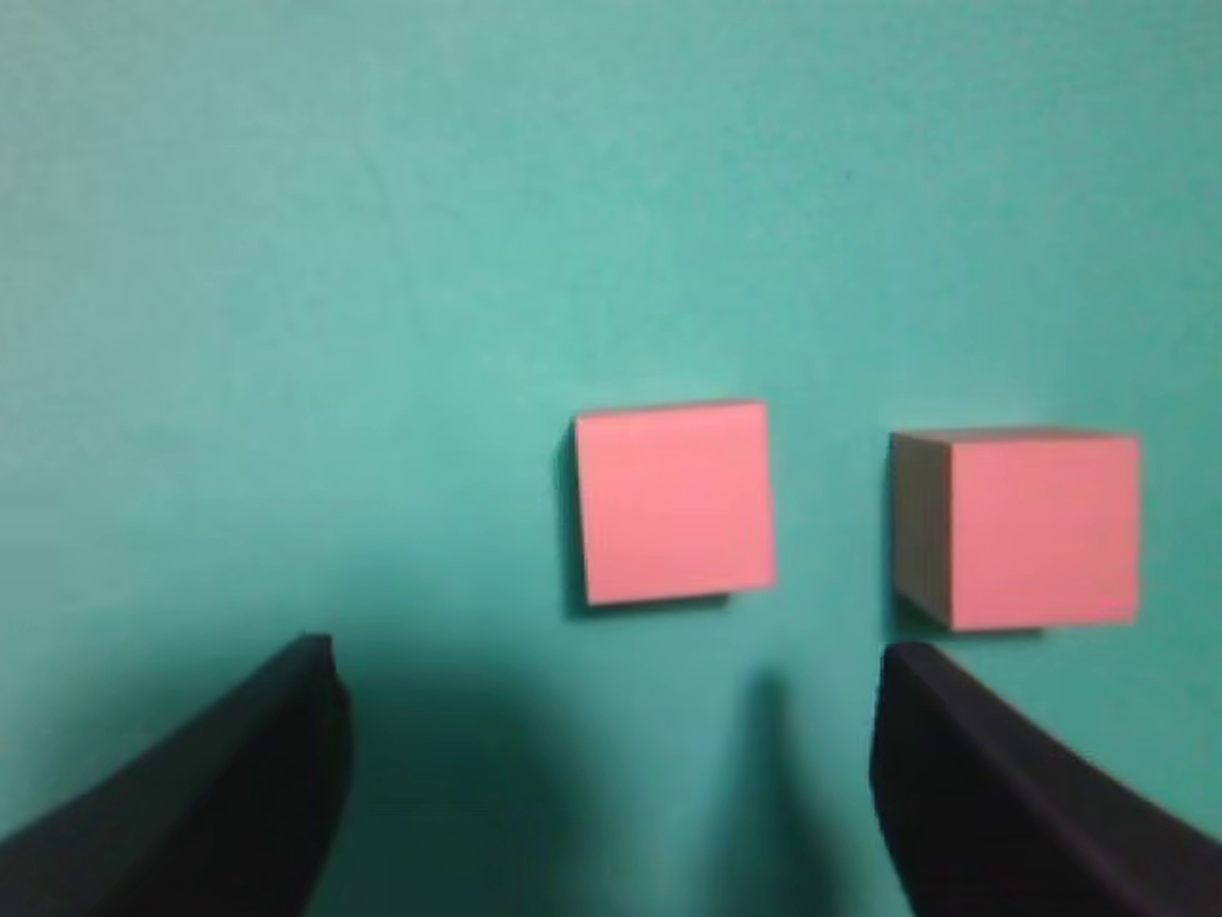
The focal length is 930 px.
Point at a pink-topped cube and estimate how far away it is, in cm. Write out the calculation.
Pixel: (676, 488)
Edges: (669, 406), (684, 597)
Size in pixels = √((684 - 669)² + (597 - 406)²) = 192 px
Actual size ≈ 3.0 cm
Distance = focal length · actual size / size in pixels = 930 · 3.0 / 192 = 14.5 cm
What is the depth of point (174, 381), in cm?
16.9
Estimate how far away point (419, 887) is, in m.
0.177
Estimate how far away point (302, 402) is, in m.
0.170
